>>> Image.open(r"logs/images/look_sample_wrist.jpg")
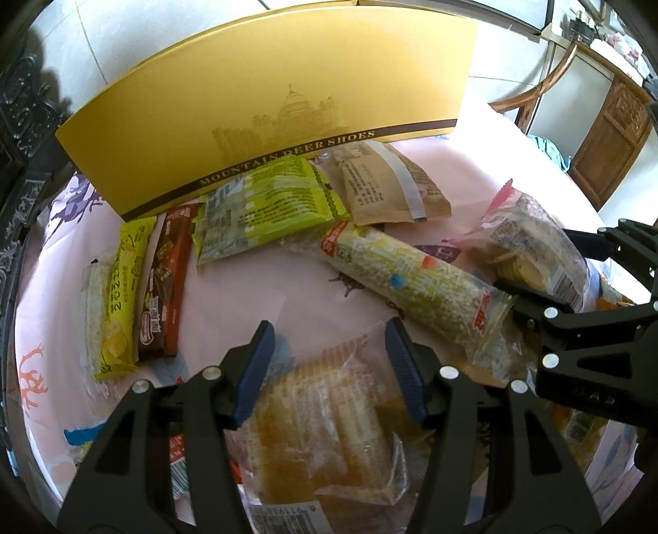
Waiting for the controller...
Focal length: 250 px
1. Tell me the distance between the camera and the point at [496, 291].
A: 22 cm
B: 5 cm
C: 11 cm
C
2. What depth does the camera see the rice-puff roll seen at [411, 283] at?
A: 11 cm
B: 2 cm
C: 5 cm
A
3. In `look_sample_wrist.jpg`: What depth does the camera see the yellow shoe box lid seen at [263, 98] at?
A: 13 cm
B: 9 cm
A
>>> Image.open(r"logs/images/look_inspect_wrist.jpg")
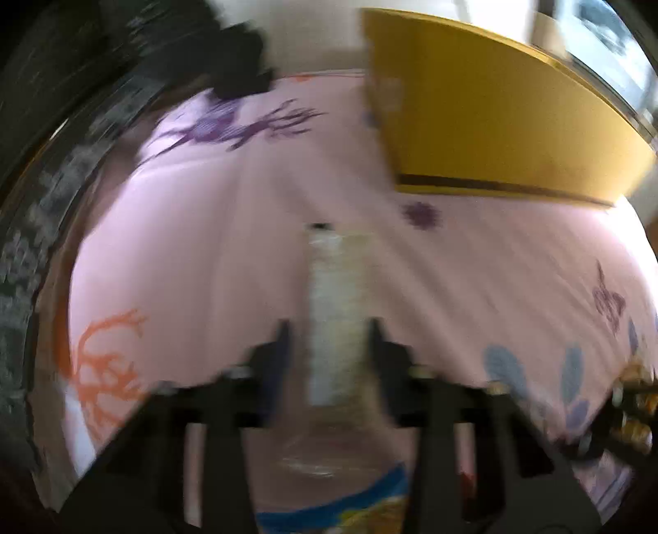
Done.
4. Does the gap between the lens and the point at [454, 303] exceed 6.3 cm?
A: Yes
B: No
A
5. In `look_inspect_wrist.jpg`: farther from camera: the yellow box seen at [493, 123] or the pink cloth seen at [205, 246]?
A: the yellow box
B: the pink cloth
B
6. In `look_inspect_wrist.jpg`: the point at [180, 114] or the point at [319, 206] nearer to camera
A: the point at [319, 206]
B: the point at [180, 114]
A
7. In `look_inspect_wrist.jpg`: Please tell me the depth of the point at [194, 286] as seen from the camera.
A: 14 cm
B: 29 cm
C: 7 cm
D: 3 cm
A
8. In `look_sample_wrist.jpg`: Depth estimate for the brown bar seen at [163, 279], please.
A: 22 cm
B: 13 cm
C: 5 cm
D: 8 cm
B
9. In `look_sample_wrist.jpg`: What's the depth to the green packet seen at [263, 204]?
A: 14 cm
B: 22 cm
A
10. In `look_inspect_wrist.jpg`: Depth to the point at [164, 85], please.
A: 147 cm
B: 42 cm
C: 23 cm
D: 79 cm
C
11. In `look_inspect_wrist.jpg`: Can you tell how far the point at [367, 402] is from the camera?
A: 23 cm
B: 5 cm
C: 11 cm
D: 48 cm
C
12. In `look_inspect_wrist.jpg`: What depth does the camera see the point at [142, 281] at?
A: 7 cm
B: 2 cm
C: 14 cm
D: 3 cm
C
